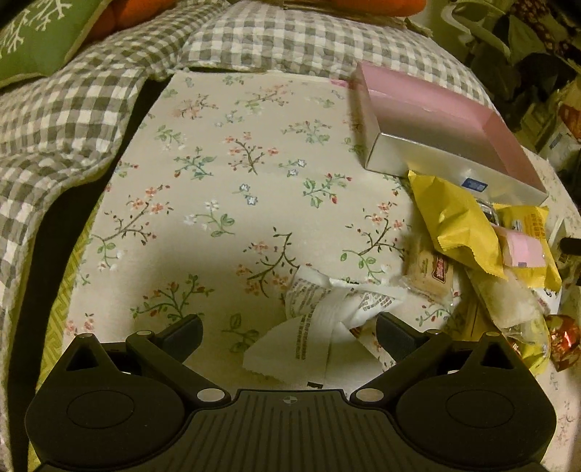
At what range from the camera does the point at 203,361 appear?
0.489 feet

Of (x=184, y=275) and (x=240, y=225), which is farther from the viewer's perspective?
(x=240, y=225)

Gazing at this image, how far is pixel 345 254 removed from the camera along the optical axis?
0.654 ft

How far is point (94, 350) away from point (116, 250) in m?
0.127

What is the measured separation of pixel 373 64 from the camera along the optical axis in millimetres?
322

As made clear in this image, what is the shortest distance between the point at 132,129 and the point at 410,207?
28.8cm

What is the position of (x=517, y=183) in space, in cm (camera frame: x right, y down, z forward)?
(25.2, -7.5, 21.6)

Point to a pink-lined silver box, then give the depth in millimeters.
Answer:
(446, 142), 299 millimeters

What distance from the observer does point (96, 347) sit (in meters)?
0.071

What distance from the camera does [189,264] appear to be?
179mm

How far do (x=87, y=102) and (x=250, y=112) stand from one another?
0.602ft

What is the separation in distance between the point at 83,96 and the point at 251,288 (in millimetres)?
267

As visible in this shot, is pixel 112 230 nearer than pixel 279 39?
Yes

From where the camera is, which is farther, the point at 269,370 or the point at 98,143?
the point at 98,143

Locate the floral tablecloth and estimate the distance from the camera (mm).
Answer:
(225, 189), 214 mm

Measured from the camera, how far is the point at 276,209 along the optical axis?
21.1 centimetres

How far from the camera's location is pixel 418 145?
0.691 ft

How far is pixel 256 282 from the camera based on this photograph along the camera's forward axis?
7.07 inches

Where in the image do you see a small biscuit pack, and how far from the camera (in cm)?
(431, 272), 17.7 cm

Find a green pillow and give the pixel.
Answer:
(32, 32)

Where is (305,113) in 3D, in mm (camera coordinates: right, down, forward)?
(16, -157, 281)
